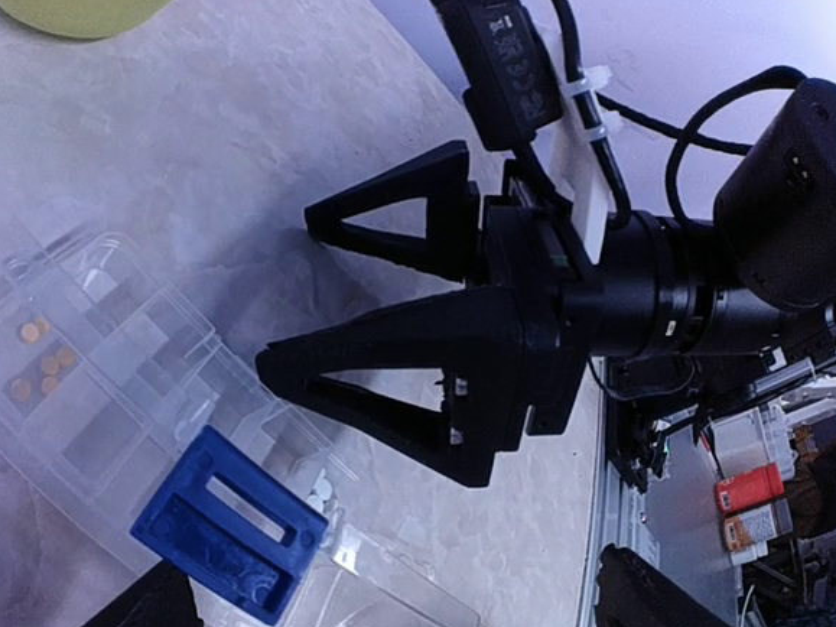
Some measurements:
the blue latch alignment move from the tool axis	left: 3.0 cm, up: 0.1 cm
